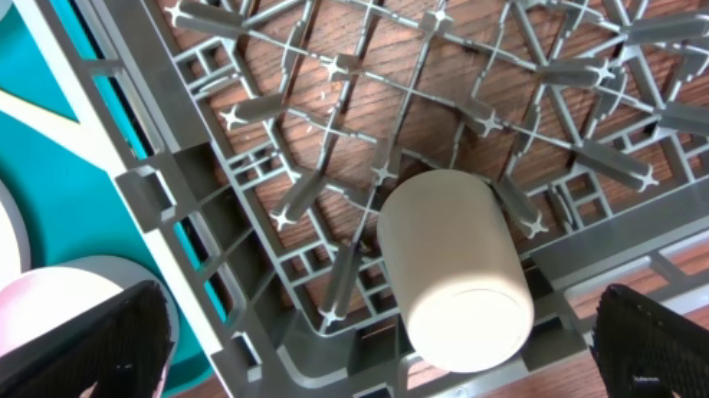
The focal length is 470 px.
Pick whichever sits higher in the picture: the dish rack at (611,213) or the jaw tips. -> the dish rack at (611,213)
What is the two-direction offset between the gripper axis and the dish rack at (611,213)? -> 14.4 cm right, 9.3 cm down
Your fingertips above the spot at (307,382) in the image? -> yes
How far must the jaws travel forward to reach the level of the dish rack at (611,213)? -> 17.3 cm
